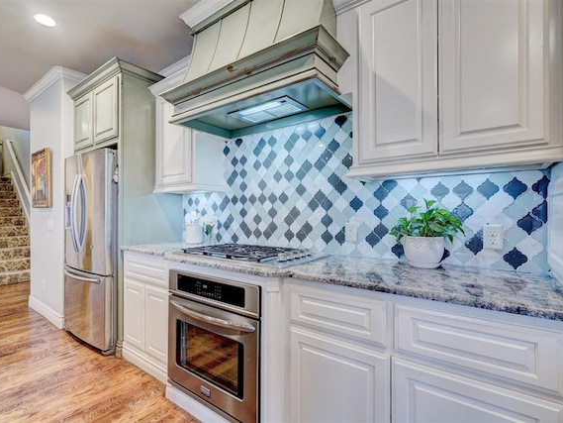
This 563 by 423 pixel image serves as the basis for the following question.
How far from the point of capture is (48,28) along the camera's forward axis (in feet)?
7.97

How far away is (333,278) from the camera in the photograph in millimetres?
1354

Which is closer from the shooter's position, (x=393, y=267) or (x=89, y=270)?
(x=393, y=267)

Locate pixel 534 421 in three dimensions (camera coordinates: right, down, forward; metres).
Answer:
(0.81, 0.67, 1.00)

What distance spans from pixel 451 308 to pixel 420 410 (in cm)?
42

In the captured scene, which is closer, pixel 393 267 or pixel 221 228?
pixel 393 267

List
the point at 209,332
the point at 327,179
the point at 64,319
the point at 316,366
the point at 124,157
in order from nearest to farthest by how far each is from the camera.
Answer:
the point at 316,366
the point at 209,332
the point at 327,179
the point at 124,157
the point at 64,319

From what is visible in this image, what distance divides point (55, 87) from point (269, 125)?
269cm

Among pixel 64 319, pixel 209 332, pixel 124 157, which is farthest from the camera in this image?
pixel 64 319

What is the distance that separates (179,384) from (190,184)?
4.68ft

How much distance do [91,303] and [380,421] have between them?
2.50 m

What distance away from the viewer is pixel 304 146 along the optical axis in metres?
2.17

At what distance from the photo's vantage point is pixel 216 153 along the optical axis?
8.53 feet

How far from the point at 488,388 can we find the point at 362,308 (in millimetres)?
475

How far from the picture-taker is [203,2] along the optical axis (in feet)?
6.68

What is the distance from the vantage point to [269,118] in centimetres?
217

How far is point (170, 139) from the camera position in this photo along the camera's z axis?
2606 millimetres

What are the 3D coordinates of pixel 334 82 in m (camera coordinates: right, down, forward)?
(0.28, -0.69, 1.64)

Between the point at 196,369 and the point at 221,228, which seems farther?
the point at 221,228

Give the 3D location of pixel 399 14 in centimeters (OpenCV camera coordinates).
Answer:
(57, -95, 149)

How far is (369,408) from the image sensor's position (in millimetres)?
1285

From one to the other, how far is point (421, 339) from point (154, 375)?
1957mm

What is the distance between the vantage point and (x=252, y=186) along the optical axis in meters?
2.46
